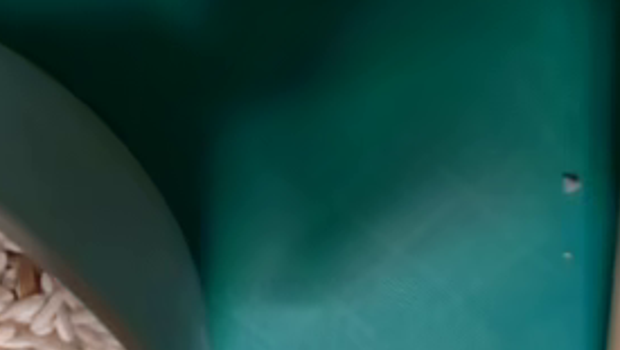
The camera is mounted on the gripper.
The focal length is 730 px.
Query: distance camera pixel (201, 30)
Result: 9.4 centimeters
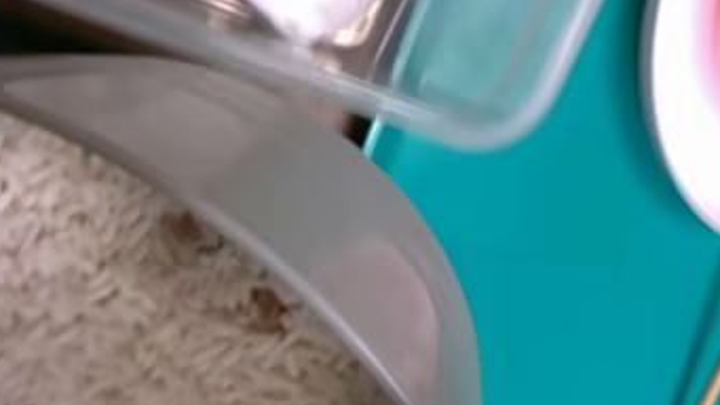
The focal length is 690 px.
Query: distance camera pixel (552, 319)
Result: 29.0 centimeters
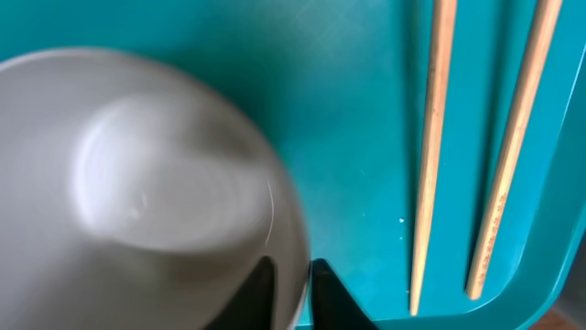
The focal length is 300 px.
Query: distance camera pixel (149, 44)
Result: 12.1 centimeters
